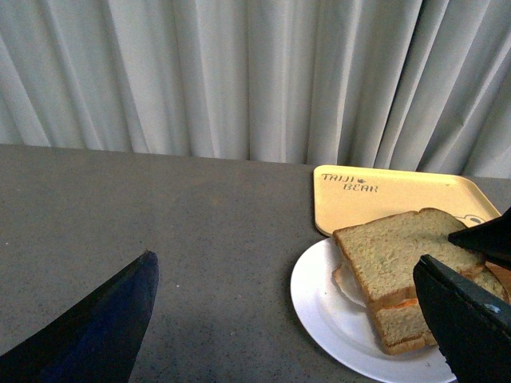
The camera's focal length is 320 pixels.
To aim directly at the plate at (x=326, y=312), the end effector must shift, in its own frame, down.
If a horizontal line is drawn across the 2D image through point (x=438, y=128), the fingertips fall below it.
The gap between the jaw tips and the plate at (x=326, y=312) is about 0.290 m.
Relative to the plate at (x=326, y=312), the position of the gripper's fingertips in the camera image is higher.
